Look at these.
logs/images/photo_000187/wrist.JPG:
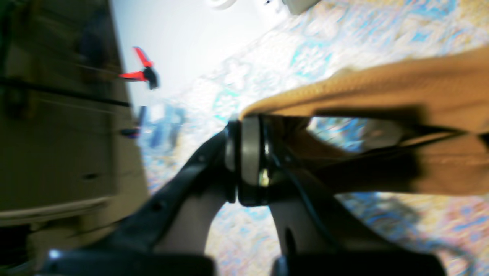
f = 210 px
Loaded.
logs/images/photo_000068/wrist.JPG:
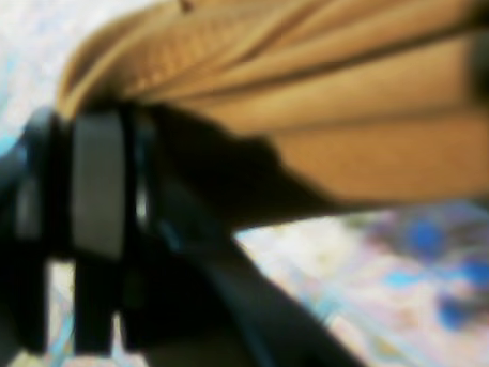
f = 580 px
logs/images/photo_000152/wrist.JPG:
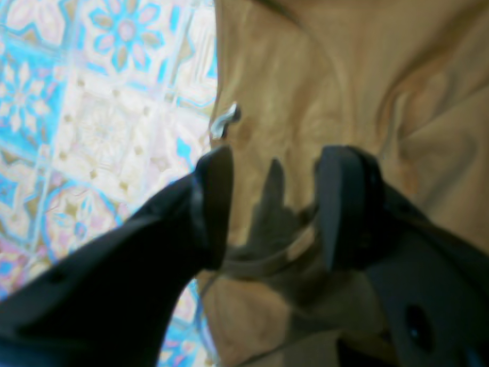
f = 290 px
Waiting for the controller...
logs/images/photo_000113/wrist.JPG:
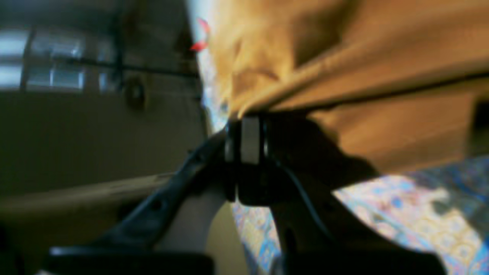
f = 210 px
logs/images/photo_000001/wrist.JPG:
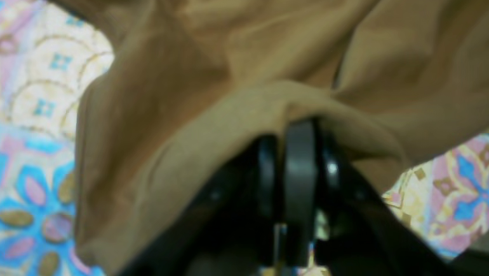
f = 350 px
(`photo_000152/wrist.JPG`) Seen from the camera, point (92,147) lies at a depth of 272 mm.
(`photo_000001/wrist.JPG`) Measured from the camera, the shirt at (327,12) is 233 mm away.
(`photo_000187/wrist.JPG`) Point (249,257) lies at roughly 527 mm from the camera.
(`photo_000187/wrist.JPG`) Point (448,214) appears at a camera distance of 334 mm.
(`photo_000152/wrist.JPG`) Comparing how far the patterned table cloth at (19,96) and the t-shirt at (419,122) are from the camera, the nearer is the t-shirt.
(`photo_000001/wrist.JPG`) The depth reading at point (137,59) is 193 mm.
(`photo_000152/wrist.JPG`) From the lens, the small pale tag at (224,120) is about 229 mm away.
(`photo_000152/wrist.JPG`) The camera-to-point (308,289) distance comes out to 193 mm.
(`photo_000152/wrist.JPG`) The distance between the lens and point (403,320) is 72 mm.
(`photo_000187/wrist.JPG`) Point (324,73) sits 456 mm from the camera.
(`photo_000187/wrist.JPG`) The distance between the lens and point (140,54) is 827 mm.
